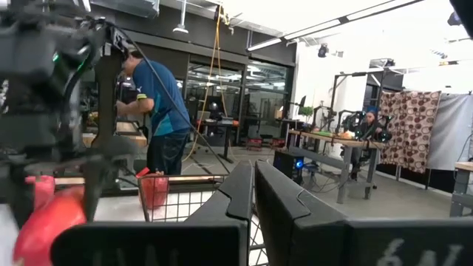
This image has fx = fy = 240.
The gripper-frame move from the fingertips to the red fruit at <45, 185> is 23.0 cm to the left, 9.6 cm down and 13.8 cm forward.
